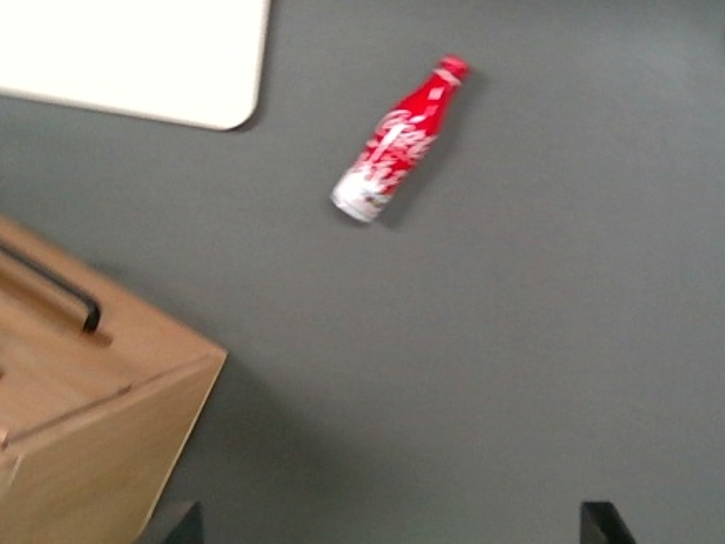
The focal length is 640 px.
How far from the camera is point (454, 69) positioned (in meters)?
0.65

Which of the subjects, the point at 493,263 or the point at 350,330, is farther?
the point at 350,330

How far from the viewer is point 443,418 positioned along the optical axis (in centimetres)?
72.7

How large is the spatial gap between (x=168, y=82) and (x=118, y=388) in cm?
34.2

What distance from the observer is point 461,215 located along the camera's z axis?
691 mm

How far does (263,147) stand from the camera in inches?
28.72

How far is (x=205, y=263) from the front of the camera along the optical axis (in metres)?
0.77

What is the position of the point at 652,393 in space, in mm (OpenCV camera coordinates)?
(317, 133, 668)

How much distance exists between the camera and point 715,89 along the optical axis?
2.016 feet

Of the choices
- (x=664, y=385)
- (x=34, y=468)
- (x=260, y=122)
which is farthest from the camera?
(x=260, y=122)

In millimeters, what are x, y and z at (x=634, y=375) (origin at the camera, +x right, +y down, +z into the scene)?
(296, 112, 670)

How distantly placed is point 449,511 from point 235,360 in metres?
0.31

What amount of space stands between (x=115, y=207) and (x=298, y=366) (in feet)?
0.93

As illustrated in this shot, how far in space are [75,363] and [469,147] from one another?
1.442ft

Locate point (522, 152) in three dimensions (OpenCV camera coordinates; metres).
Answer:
(0.170, -0.126, 0.668)

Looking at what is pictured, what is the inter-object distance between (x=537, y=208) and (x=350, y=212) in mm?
202

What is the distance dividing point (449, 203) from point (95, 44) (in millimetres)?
435

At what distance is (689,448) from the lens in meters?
0.67

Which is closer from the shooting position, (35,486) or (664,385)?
(35,486)

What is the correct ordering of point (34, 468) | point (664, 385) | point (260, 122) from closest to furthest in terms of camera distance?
point (34, 468), point (664, 385), point (260, 122)

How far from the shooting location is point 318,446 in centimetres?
76.7

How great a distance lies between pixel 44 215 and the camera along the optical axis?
0.81 meters
